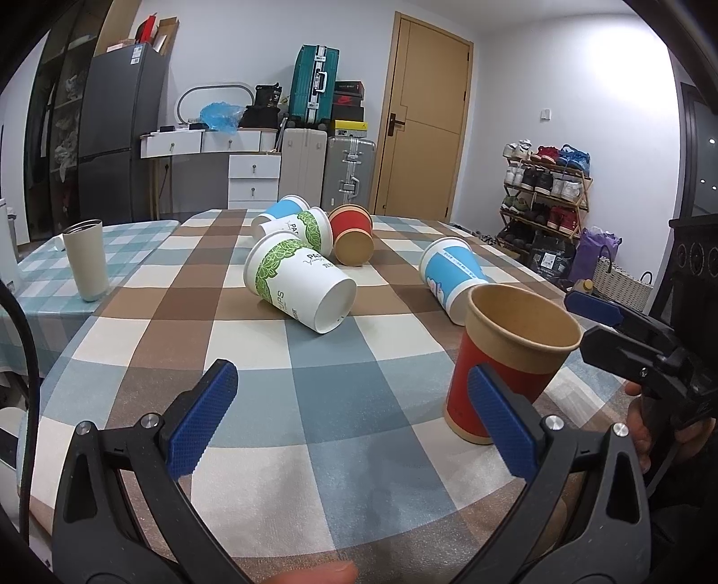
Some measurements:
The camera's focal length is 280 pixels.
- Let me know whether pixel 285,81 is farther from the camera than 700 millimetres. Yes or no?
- yes
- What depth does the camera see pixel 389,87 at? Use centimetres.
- about 206.7 centimetres
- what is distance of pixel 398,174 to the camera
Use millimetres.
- about 2488 millimetres
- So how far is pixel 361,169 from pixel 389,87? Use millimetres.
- about 1060 millimetres
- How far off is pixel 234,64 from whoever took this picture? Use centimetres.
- about 154.4 centimetres
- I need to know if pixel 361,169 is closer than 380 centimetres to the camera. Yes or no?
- yes
